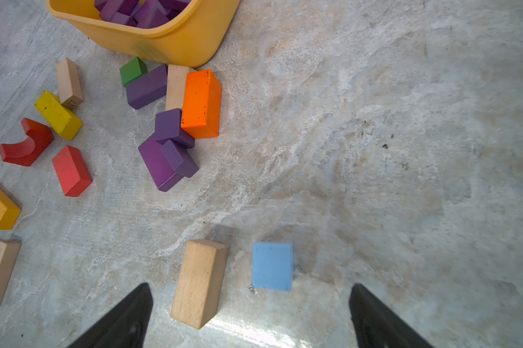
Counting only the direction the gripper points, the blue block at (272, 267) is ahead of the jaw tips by six centimetres.
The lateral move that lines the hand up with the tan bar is five centimetres left.
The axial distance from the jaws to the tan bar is seven centimetres.
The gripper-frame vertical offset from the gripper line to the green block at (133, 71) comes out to nine centimetres up.
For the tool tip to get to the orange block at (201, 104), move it six centimetres left, six centimetres up and seventeen centimetres forward.
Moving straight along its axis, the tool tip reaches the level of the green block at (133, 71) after twenty-six centimetres.
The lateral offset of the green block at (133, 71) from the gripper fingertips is seventeen centimetres left.
